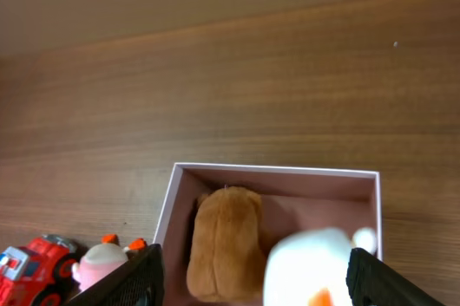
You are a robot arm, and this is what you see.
In the gripper's own coordinates, how far up or down is the brown plush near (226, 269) from its approach axis (centimeters)? Just the number. Use signs: + is down. 11.3
wrist cam: the red car above or below the jaws' center line, how far
(Unit: centimeters) Just the number. Positive means down. 19.1
How far away along the pointing direction is the brown plush from the gripper fingertips (centimeters)? Just the number. 10.2
How far forward until the jaws are level with the red car (centimeters)? Just the number. 15.8
Is the red car positioned to the left or right of the gripper in this frame? left
How far is the brown plush laterally from where the fingertips are (centimeters)? Just the number. Positive means left. 3.0
